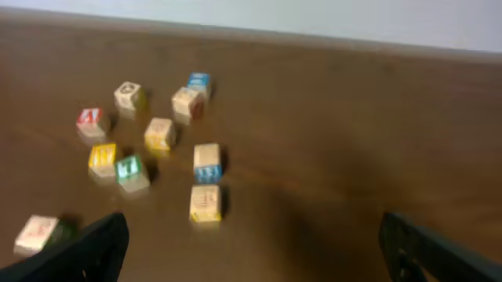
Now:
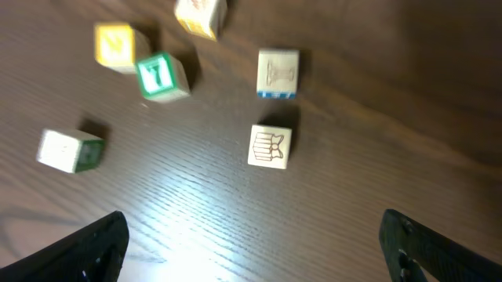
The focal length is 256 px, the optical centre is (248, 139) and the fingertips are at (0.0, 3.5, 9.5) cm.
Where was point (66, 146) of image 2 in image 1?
[44, 225]
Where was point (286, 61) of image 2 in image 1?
[211, 148]
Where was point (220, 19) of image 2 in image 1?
[173, 139]
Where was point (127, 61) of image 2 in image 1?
[109, 163]
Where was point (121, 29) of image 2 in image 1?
[110, 145]
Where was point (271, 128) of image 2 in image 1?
[205, 185]
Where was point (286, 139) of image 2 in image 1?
[216, 190]
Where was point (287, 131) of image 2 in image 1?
[216, 186]
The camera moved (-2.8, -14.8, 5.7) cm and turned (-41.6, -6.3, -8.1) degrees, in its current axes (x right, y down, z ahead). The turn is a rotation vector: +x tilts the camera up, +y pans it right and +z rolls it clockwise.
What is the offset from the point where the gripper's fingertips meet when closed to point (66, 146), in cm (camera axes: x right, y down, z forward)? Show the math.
Match in image 1: (44, 225)
Lens distortion: small
Corrected for the turn = (44, 225) rotated by (41.6, 6.3, 8.1) degrees = (79, 2)
Shift in y = 2 − 146 = -144 px
Pixels from centre = 2 − 139 = -137 px
Depth = (focal length × move down − pixels from centre × move ahead) / shift = (256 × (-14.8) − (-137) × 5.7) / (-144) = (-3788.8 − (-780.9)) / (-144) = -3007.9 / (-144) = 20.9 cm
Right of the camera ≈ -15.1 cm
Down from the camera ≈ 0.5 cm
From the fingertips = (right, down, depth) − fingertips = (-15.1, 0.5, 20.9) − (0.0, 3.5, 9.5) = (-15.1, -3.0, 11.4) cm
Between the fingers? no
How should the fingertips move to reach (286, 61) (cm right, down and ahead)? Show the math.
Match in image 1: (211, 148)
Lens distortion: small
Corrected for the turn = (211, 148) rotated by (41.6, 6.3, 8.1) degrees = (249, -76)
Shift in y = -76 − 61 = -137 px
Pixels from centre = -76 − 139 = -215 px
Depth = (focal length × move down − pixels from centre × move ahead) / shift = (256 × (-14.8) − (-215) × 5.7) / (-137) = (-3788.8 − (-1225.5)) / (-137) = -2563.3 / (-137) = 18.7 cm
Right of the camera = (x − centre x) × depth / focal length = (286 − 248) × 18.7 / 256 = 2.8 cm
Down from the camera = (y − centre y) × depth / focal length = (61 − 139) × 18.7 / 256 = -5.7 cm
From the fingertips = (right, down, depth) − fingertips = (2.8, -5.7, 18.7) − (0.0, 3.5, 9.5) = (2.8, -9.2, 9.2) cm
Between the fingers? no
